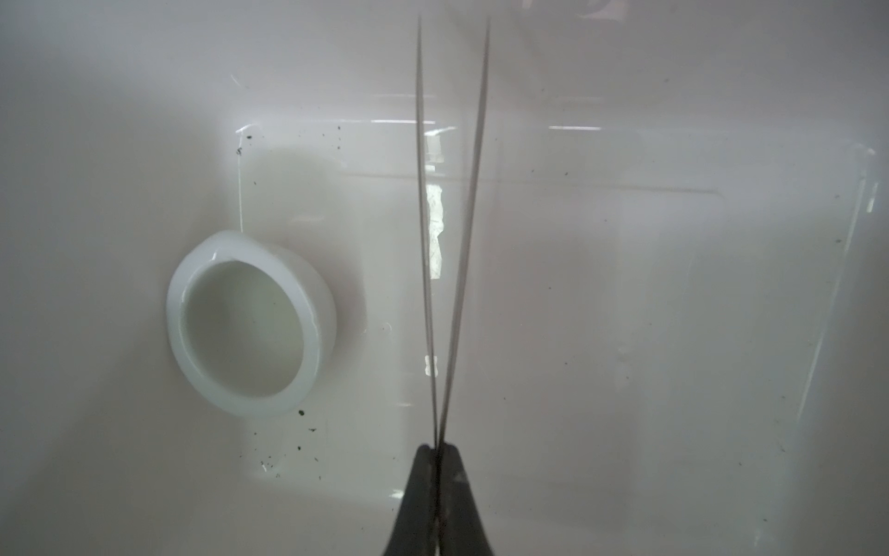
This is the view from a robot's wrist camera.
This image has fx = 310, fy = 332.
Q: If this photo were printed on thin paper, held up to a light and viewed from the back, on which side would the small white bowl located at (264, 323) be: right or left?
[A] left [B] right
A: B
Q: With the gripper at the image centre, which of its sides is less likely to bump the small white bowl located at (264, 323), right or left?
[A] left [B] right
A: B
